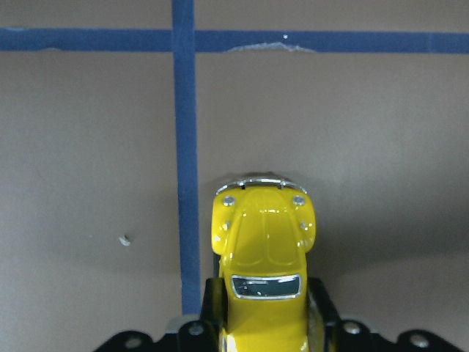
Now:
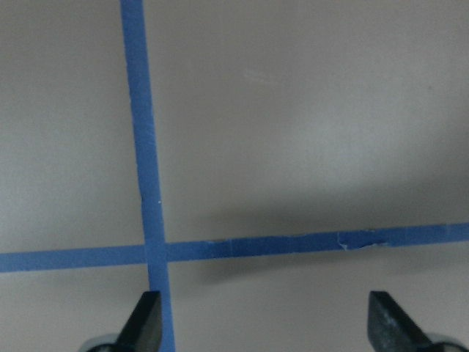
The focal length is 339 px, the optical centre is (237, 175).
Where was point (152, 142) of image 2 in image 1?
out of view
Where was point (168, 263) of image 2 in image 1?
out of view
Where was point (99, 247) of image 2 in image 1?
out of view
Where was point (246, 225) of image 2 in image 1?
out of view
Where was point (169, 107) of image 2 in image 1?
out of view
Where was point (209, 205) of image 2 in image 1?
out of view
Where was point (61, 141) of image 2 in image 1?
out of view
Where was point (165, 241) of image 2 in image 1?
out of view
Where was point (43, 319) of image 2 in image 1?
out of view
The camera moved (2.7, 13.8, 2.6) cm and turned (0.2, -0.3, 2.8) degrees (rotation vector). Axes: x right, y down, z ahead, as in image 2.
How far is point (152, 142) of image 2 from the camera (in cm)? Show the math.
Same point in image 1: out of view, so can't triangulate
Estimated depth ≈ 16.2 cm
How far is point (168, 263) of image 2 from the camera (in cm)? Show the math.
Same point in image 1: out of view, so can't triangulate
Estimated depth ≈ 17.2 cm
